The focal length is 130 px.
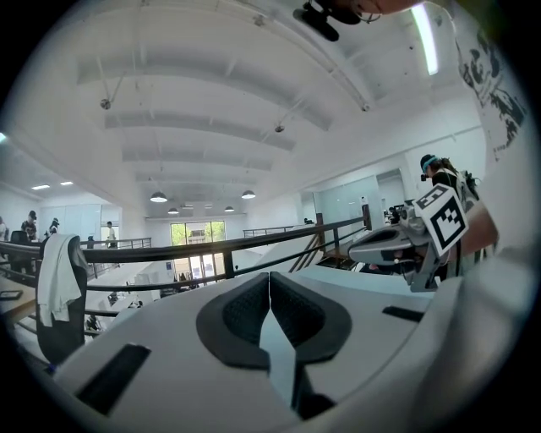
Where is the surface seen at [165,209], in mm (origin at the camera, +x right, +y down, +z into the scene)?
(-4678, -140, 4840)

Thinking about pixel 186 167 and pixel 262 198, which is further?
pixel 262 198

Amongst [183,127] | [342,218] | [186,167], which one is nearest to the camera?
[183,127]

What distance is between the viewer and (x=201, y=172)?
4.49 meters

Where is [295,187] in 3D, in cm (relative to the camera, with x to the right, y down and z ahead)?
(94.8, -89.3, 441.0)

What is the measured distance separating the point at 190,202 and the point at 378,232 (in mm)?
6554

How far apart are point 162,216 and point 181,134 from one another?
3.89 metres

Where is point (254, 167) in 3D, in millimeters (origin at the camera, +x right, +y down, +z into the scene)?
(-586, -1786, 4917)

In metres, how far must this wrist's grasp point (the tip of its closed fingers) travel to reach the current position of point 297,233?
1.10

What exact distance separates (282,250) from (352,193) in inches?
145.16

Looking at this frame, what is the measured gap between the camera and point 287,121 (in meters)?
3.05

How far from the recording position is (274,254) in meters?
2.96

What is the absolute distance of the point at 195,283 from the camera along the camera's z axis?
0.68 m

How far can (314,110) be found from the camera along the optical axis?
103.56 inches

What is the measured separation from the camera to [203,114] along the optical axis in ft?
8.02

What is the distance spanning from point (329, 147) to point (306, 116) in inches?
44.49

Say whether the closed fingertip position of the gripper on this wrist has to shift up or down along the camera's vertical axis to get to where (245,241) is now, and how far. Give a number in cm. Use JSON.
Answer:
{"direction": "down", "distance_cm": 15.3}

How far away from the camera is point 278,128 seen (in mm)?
2268

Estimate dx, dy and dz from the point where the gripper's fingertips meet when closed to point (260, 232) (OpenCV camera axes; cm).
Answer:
(-36.6, 83.8, 557.8)

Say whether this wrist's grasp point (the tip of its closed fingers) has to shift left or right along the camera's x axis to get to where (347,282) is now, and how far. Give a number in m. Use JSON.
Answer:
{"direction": "right", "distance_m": 0.399}

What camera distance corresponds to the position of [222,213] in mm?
5967

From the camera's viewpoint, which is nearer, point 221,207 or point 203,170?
point 203,170

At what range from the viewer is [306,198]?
5.45m

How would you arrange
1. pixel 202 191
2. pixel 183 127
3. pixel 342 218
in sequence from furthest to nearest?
pixel 202 191, pixel 342 218, pixel 183 127

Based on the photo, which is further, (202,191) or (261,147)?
(202,191)

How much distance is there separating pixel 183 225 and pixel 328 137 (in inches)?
255.43

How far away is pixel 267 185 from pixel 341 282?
17.457 ft
